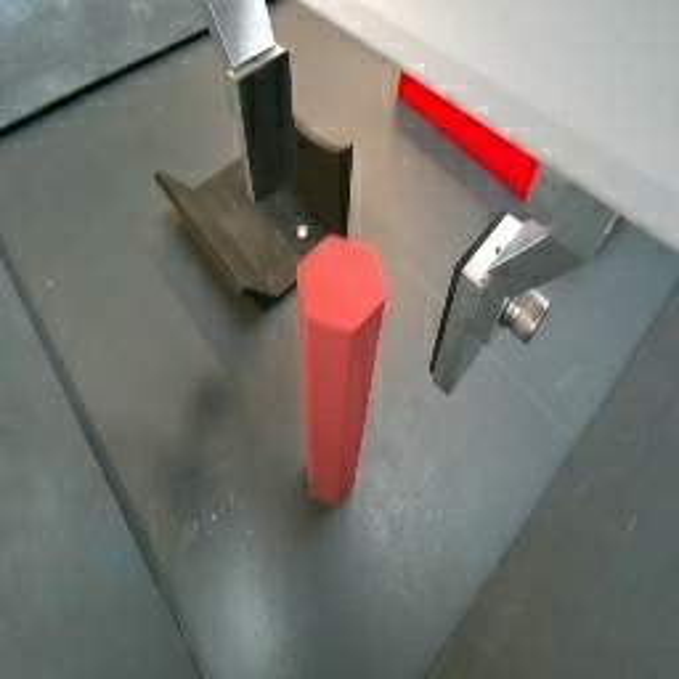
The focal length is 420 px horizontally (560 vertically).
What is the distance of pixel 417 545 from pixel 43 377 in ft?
0.846

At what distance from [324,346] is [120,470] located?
0.192 meters

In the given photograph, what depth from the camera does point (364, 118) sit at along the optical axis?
42.6 centimetres

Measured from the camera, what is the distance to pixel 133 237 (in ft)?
1.148

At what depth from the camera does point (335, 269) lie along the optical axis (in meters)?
0.148

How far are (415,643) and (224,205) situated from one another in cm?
28.7

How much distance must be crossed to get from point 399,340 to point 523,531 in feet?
0.418

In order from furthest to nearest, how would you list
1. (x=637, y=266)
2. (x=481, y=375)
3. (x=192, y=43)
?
(x=192, y=43) > (x=637, y=266) > (x=481, y=375)

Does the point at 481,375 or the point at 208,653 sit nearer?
the point at 208,653

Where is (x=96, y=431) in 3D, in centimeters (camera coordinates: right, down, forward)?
(-16.0, 4.7, 27.9)

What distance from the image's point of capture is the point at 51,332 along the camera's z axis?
309 mm

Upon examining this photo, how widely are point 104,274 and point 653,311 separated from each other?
1.467ft

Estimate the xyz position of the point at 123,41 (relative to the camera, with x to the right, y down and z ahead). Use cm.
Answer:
(-22.3, -24.0, 43.9)

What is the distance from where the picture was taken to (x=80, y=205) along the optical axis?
0.364m

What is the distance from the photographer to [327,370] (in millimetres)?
157

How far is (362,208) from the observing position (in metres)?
0.372

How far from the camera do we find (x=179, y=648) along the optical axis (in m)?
0.217

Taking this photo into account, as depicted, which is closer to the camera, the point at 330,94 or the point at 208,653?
the point at 208,653

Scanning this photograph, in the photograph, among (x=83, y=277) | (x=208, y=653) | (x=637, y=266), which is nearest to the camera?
(x=208, y=653)

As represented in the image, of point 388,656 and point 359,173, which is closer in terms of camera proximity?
point 388,656

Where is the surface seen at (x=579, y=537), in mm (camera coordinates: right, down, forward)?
(137, 82, 228)

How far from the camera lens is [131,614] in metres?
0.213

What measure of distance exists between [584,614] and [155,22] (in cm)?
54.4
